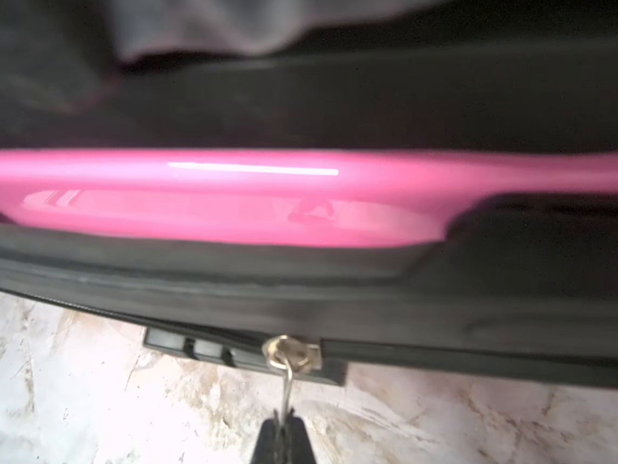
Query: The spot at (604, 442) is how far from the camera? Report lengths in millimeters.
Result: Close to 169 millimeters.
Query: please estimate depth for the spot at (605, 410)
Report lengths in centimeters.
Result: I'd say 17.5 centimeters.
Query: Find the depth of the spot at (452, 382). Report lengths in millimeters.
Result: It's roughly 189 millimeters from the lens.
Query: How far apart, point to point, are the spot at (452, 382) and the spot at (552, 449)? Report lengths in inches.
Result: That's roughly 1.8 inches.
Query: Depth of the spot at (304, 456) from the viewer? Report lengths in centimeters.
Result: It's roughly 7.9 centimeters from the lens.
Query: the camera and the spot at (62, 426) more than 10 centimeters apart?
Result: Yes.
